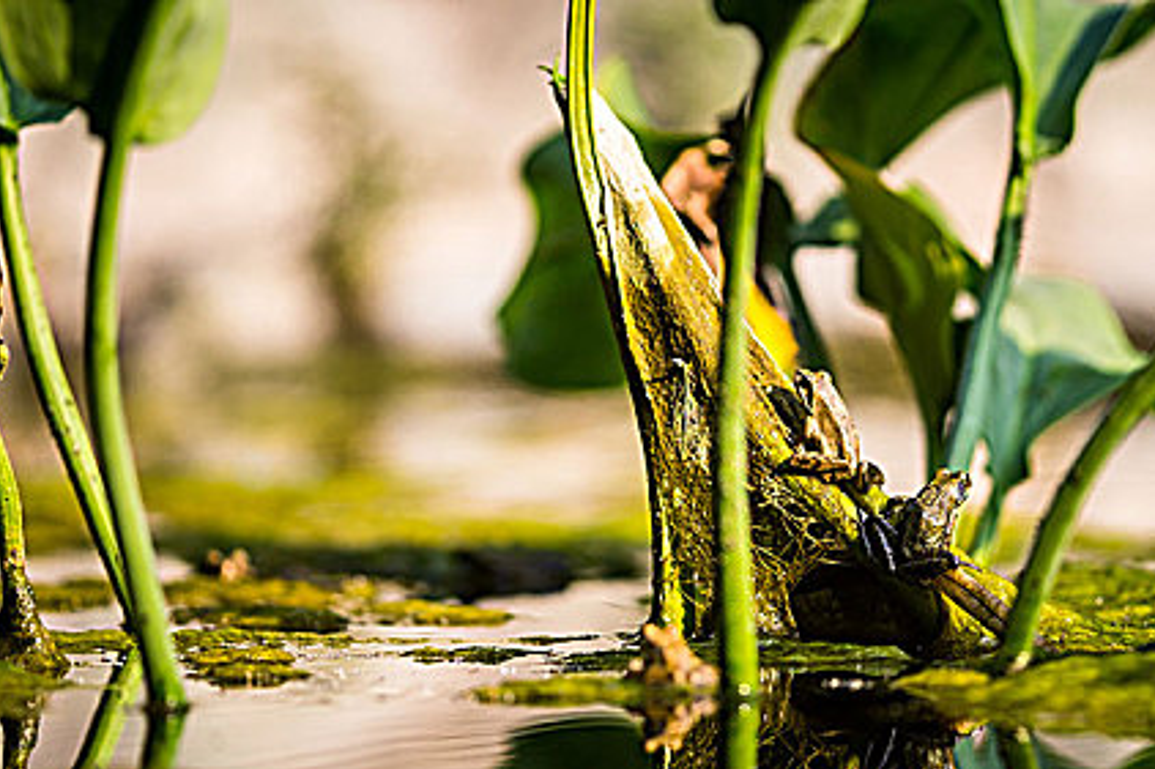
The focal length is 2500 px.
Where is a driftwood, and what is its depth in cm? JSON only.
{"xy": [682, 441], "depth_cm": 73.5}
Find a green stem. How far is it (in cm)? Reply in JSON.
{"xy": [737, 389], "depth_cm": 65.0}
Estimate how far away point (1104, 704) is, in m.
0.669
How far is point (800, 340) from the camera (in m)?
1.086
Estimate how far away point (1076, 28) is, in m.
0.945
